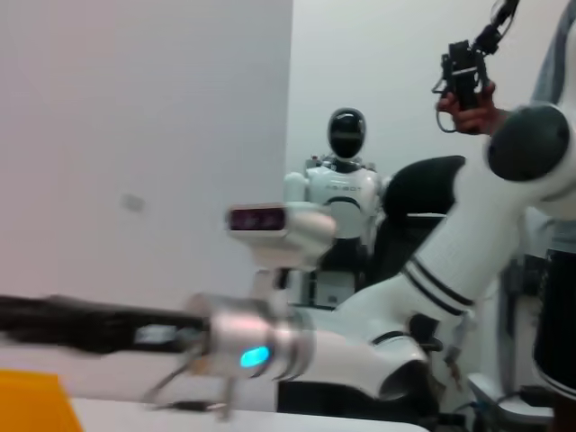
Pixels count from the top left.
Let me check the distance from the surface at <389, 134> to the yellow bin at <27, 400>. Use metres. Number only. 2.29
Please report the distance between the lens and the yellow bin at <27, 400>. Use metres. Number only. 0.43
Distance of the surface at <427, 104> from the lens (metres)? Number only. 2.54
